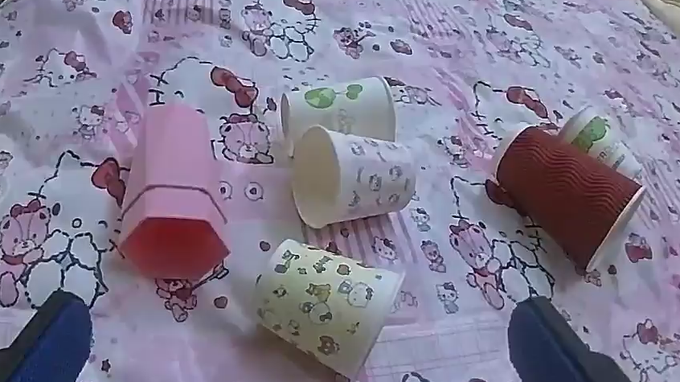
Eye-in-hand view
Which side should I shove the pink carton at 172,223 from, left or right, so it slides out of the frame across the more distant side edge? left
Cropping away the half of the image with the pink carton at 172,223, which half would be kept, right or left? right
